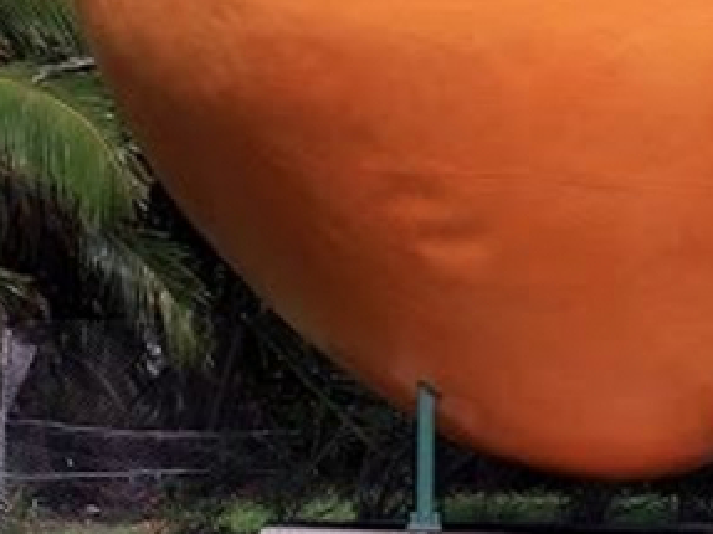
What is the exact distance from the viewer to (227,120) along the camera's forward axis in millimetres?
13524

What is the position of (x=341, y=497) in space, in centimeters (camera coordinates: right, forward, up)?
(-8, 1779, -127)

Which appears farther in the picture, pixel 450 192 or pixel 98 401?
pixel 98 401

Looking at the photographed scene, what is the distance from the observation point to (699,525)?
1599 centimetres

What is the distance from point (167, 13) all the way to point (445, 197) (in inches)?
54.8

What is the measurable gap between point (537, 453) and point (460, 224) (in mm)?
1343

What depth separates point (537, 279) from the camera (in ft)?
44.2

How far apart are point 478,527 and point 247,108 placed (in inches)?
120

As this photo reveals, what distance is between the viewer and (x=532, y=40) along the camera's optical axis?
12.8 meters

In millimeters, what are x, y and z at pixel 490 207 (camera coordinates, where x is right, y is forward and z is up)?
(553, 13268, 246)

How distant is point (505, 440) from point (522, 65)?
2084mm

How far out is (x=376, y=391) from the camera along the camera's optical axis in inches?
581

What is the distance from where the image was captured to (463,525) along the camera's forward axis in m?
15.9

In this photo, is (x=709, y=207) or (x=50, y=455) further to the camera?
(x=50, y=455)

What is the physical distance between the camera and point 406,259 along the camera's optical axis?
13.6m

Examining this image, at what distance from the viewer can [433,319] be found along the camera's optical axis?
13813mm

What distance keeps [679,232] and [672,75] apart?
77cm

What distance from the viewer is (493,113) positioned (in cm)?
1302

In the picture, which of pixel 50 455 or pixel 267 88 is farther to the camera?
pixel 50 455

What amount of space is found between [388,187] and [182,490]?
610cm

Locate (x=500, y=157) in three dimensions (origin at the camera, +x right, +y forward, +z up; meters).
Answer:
(0.59, 13.11, 0.45)
